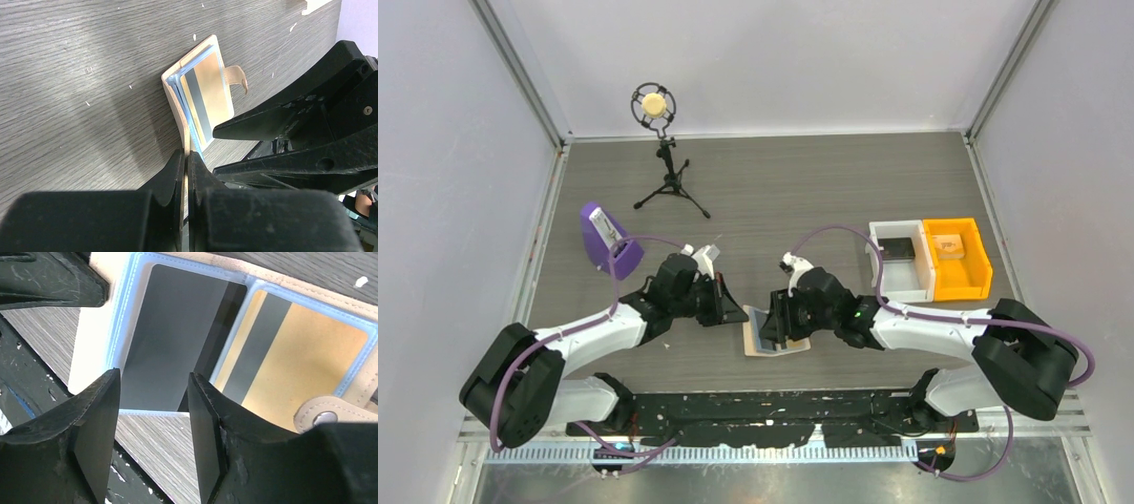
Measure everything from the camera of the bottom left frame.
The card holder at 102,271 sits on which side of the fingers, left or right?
Left.
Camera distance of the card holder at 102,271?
About 0.132 m.
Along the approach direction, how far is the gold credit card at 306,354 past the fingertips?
About 0.006 m.
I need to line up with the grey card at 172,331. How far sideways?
Right by 0.011 m.
